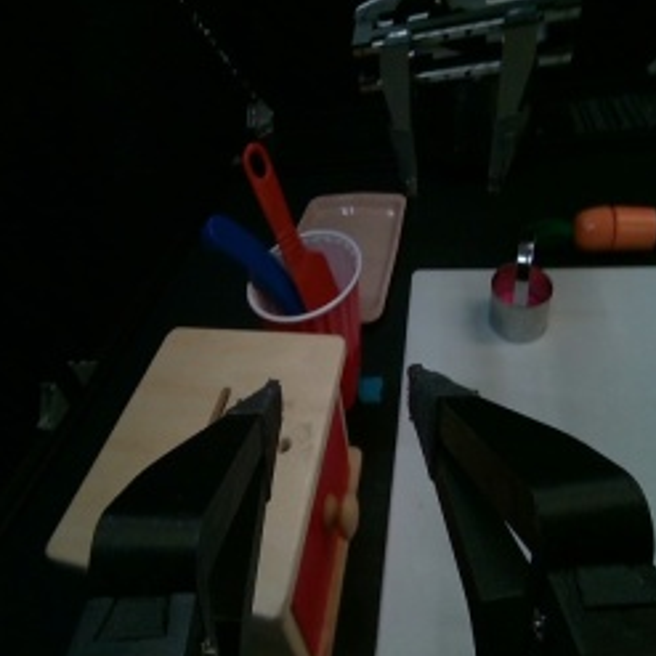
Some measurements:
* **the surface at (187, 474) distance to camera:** 86 millimeters
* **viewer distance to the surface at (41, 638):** 313 millimeters
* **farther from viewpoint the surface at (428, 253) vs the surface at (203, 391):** the surface at (428, 253)
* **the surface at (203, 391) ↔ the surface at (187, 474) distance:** 197 millimeters
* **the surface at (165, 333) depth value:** 503 millimeters
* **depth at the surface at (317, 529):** 242 millimeters
